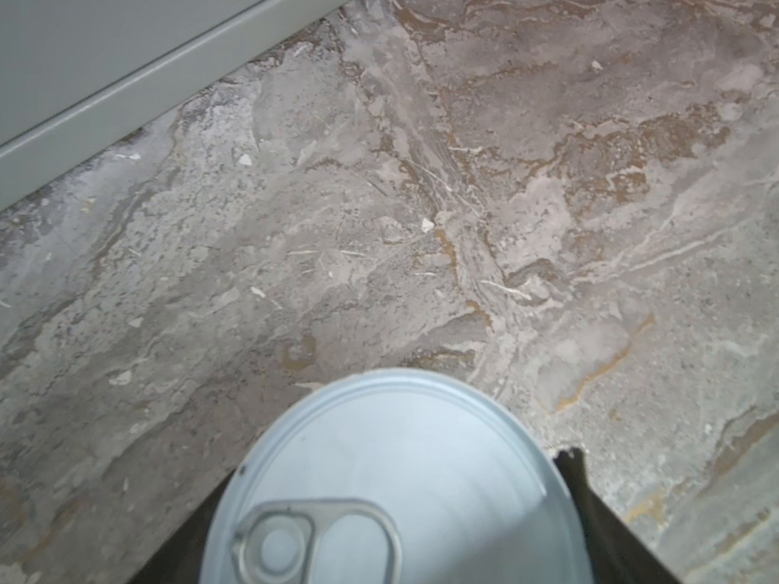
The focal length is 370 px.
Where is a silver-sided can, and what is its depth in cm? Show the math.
Pixel: (397, 487)
Edge pixels: (231, 479), (561, 479)
Size in pixels = 561 - 231 = 330 px
Real size ≈ 6.8 cm
Distance = focal length · real size / size in pixels = 370 · 6.8 / 330 = 7.6 cm
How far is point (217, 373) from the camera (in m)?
0.138
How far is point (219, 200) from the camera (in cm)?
15.9
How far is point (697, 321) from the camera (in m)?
0.167
